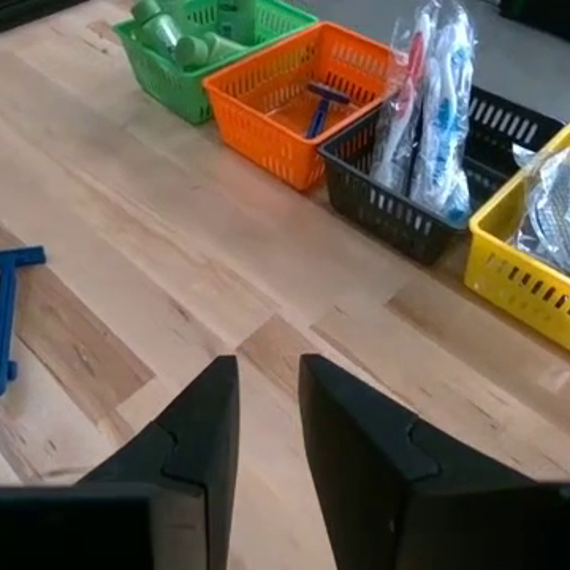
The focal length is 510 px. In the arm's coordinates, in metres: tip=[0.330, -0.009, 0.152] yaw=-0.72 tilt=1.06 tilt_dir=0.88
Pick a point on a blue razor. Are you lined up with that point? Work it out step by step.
Blue razor: at (320, 108)
Where the gripper would land if it went straight down: (268, 553)
Offset right in the picture ≈ 0.063 m
Offset up in the picture ≈ 0.354 m
Picture right, in the arm's axes = (cos(yaw), sin(yaw)) = (cos(-0.72), sin(-0.72)) = (0.752, -0.659)
Picture up, in the arm's axes = (-sin(yaw), cos(yaw)) = (0.659, 0.752)
Move = offset right × picture right + offset up × picture up = 0.063 × (0.752, -0.659) + 0.354 × (0.659, 0.752) = (0.281, 0.225) m
Goal = tip + move = (0.330, -0.009) + (0.281, 0.225) = (0.611, 0.216) m
Distance to move = √(0.281² + 0.225²) = 0.360 m
Lined up (within 0.02 m)? 0.360 ≥ 0.02, so no
